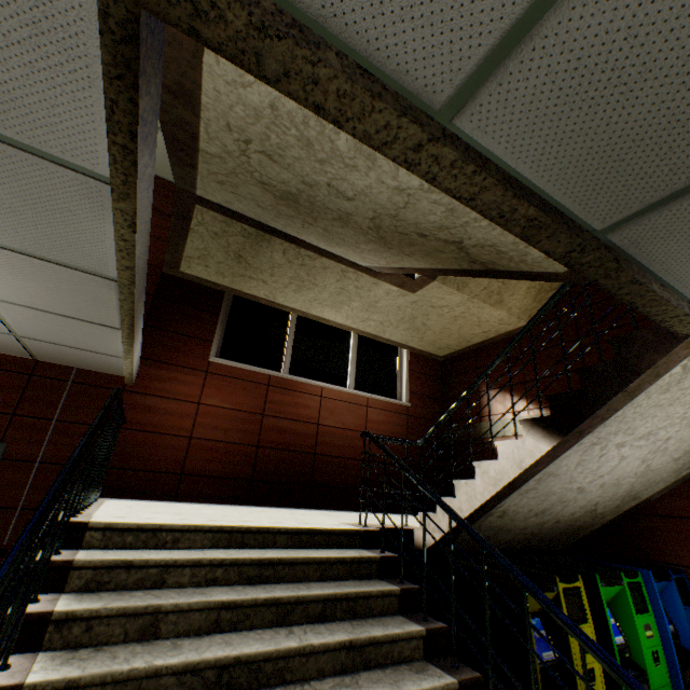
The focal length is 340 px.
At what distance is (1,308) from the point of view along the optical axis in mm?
2977

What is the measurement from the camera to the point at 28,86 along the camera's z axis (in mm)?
1197

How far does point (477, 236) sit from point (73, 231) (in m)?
2.33

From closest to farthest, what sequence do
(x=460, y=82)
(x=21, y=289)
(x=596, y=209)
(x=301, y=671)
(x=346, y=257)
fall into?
(x=460, y=82)
(x=596, y=209)
(x=301, y=671)
(x=21, y=289)
(x=346, y=257)

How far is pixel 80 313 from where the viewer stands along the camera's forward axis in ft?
9.61

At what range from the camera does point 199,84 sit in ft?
4.79

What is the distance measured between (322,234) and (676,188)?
283 cm

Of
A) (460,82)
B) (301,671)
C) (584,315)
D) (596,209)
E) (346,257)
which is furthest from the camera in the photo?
(584,315)

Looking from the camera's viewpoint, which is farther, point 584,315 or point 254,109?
point 584,315

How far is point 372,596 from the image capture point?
265cm

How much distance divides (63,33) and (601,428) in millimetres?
3781

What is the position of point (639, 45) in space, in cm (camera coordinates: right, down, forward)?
(82, -83, 96)

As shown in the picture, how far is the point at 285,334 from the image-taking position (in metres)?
6.47

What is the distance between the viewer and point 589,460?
314 cm

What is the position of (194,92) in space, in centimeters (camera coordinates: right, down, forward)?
(-67, -113, 154)

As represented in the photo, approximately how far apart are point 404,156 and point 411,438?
21.1 ft

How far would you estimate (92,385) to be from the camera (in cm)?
460

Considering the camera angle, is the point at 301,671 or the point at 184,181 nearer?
the point at 301,671

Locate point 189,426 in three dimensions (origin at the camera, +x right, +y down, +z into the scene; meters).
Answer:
(-2.28, 1.19, 5.04)

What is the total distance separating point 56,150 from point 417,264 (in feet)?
9.40

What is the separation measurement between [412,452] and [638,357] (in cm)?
497

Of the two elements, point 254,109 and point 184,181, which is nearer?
point 254,109

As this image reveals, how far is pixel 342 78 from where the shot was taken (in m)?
1.01
